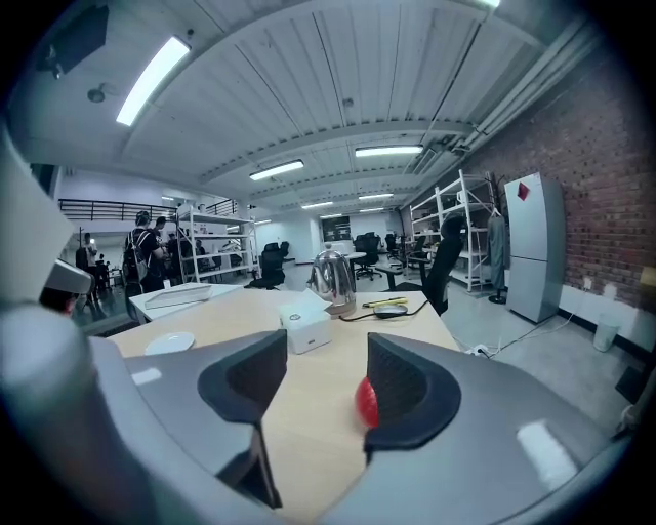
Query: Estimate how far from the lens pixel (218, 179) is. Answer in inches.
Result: Around 123.7 in
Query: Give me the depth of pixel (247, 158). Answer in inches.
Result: Around 91.8 in
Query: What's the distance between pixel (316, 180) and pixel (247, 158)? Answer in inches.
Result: Around 85.5 in
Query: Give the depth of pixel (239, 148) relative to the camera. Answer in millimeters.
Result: Around 2204 mm
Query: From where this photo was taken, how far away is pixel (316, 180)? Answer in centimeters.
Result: Around 416.0 cm
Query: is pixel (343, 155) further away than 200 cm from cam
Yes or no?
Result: Yes
